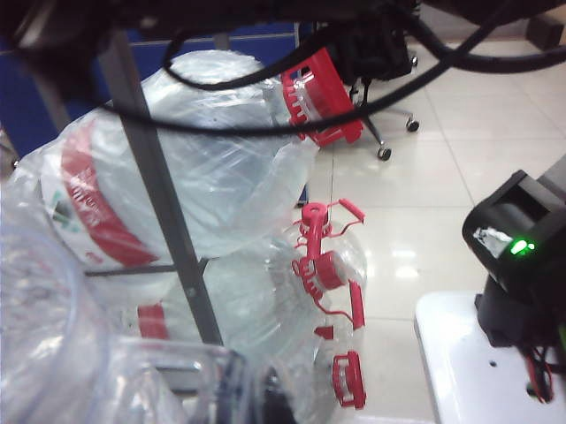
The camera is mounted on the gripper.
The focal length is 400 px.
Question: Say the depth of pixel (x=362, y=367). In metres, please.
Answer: 1.135 metres

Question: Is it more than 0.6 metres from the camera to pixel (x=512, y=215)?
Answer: nope

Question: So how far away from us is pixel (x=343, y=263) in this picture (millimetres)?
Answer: 675 millimetres

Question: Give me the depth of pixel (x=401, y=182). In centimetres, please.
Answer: 181.1 centimetres

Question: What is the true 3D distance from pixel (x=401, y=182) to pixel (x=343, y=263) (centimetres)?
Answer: 122.9 centimetres

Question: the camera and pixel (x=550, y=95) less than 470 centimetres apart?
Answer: yep

